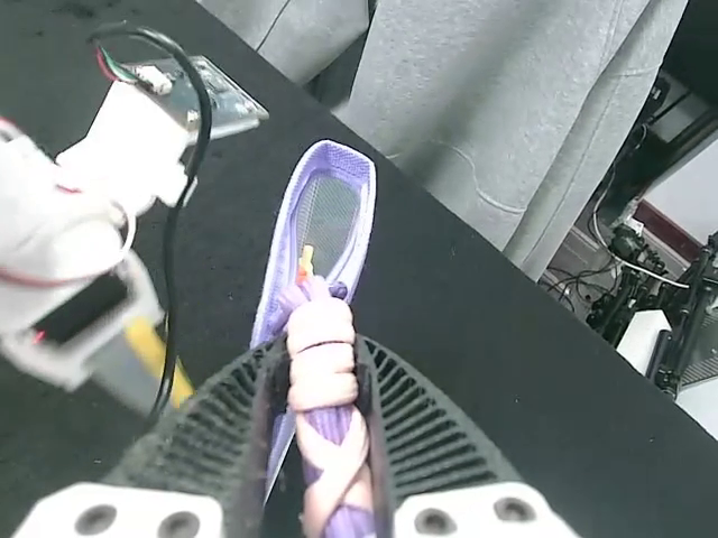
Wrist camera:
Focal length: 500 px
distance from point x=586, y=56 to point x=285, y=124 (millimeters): 280
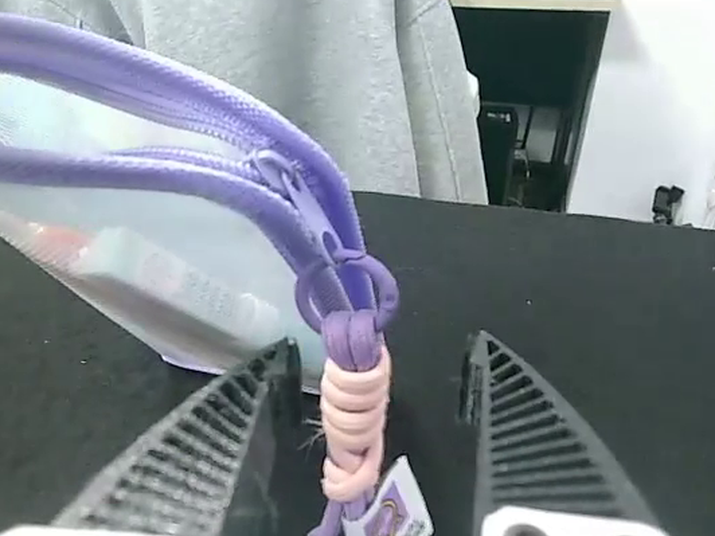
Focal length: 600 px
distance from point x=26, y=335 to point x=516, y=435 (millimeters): 308
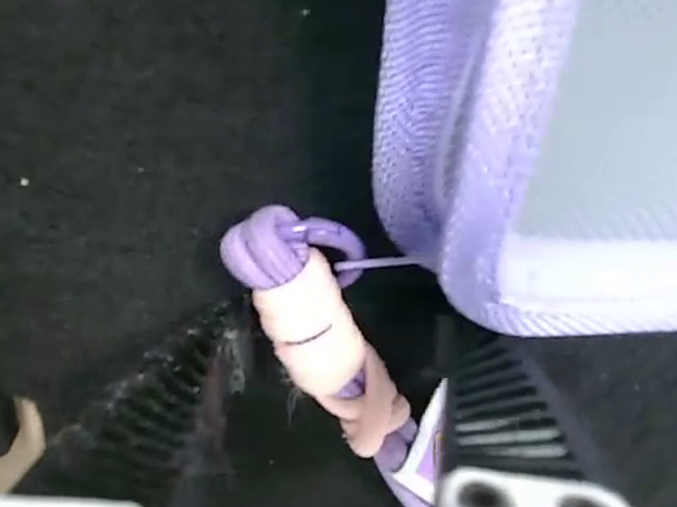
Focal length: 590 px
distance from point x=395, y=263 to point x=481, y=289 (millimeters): 21
